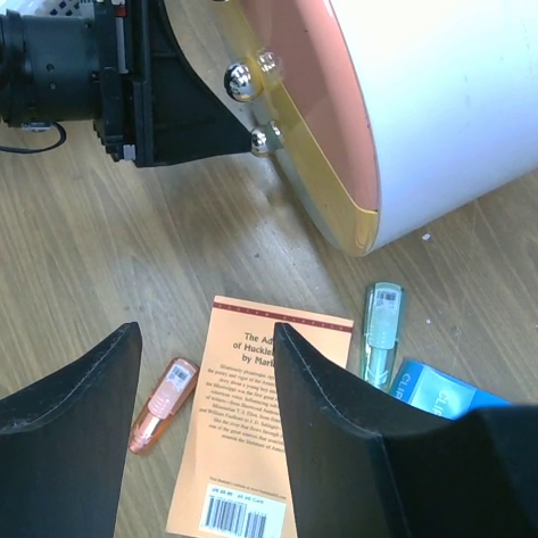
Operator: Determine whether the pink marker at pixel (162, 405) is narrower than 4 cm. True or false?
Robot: true
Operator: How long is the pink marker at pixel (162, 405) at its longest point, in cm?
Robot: 8.7 cm
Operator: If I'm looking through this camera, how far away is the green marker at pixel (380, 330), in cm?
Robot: 32.7 cm
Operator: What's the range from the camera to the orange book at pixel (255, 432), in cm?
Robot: 32.7 cm
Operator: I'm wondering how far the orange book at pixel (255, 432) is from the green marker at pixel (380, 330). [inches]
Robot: 4.7 in
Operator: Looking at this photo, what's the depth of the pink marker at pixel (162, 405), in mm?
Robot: 355 mm
